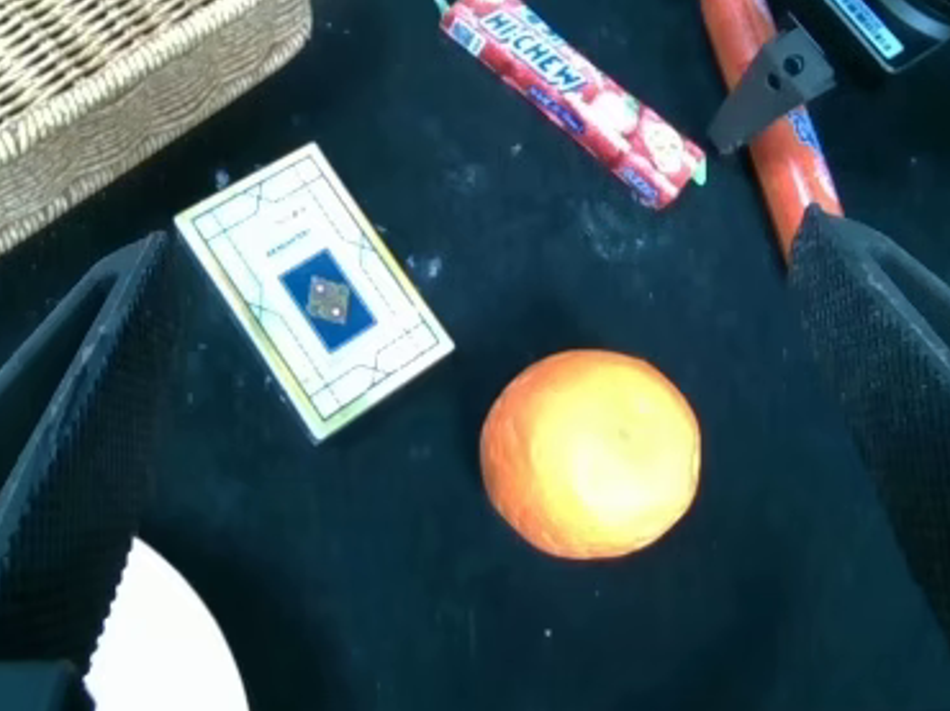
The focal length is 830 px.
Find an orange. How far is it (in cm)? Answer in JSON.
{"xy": [591, 442], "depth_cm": 25.3}
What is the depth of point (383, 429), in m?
0.307
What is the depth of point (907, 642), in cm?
32.8
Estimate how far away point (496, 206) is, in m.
0.342
